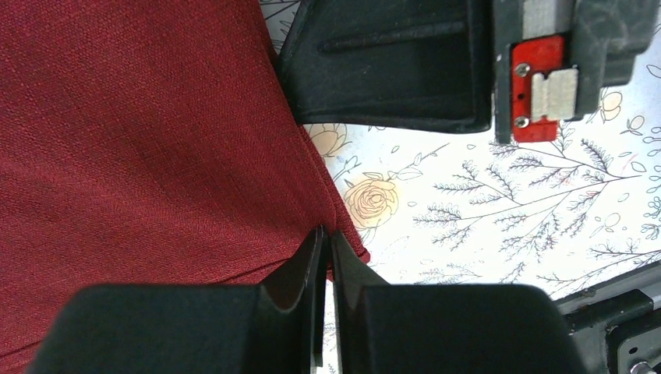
[request] How far am I from the red cloth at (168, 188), measured at the fingertips?
a: 110 millimetres b: 174 millimetres c: 69 millimetres d: 44 millimetres
[reply] c
